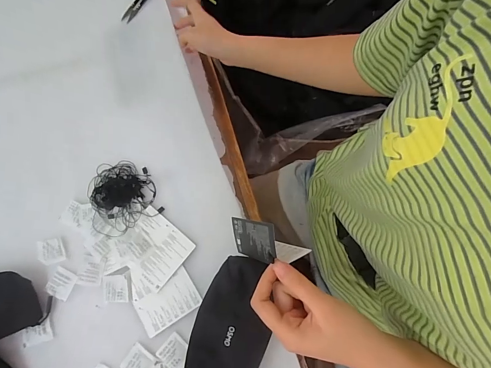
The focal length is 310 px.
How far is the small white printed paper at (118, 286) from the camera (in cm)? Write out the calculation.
Edges: (116, 273), (116, 303)
True size ≈ 4.3 cm
Apparent size = 303 - 273 = 30 px
Depth = focal length · true size / apparent size = 310 · 4.3 / 30 = 44.4 cm
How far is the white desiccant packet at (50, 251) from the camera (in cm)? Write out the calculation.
Edges: (38, 255), (65, 248)
True size ≈ 4.2 cm
Apparent size = √((65 - 38)² + (255 - 248)²) = 28 px
Depth = focal length · true size / apparent size = 310 · 4.2 / 28 = 46.5 cm
